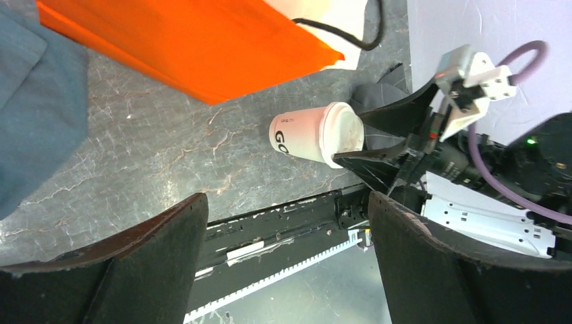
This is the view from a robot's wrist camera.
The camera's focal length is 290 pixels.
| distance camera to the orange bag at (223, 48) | 9.7 inches |
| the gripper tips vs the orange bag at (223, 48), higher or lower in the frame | lower |
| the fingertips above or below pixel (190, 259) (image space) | above |
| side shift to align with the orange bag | left 2.1 inches |
